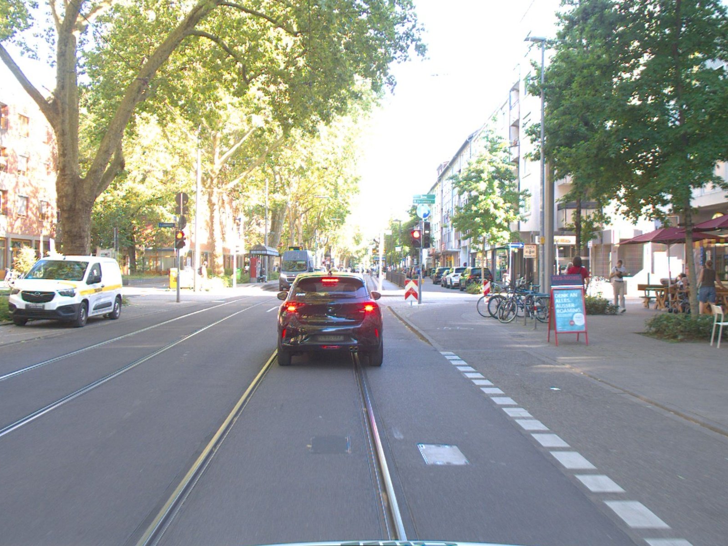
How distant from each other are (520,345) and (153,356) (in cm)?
722

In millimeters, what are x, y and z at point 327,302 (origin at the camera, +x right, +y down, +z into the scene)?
(-546, 424, 11072)

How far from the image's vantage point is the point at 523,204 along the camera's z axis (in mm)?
46809

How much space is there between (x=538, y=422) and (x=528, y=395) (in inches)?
65.3

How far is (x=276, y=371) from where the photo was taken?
11158 millimetres

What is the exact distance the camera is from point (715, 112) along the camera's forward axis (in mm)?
16808

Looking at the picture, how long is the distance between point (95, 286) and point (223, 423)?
1396cm

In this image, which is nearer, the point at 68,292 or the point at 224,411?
the point at 224,411

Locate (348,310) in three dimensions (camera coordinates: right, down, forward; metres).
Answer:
(-0.23, 0.54, 11.05)

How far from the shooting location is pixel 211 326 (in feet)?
62.3

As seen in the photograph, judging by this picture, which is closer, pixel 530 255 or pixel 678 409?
pixel 678 409

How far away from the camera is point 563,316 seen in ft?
49.9

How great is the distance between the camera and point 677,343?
1469 centimetres

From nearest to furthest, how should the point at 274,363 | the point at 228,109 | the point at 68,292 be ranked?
1. the point at 274,363
2. the point at 68,292
3. the point at 228,109

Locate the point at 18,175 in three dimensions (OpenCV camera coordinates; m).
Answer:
(-26.38, -7.08, 55.94)

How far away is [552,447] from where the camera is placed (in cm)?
657

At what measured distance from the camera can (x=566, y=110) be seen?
1624 centimetres

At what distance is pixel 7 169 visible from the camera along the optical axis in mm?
54356

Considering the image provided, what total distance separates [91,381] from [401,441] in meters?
5.15

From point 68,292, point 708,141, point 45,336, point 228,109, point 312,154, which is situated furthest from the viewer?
point 312,154

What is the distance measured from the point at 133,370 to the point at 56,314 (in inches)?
346

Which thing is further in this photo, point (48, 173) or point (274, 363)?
point (48, 173)

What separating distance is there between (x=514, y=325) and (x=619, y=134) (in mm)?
5629
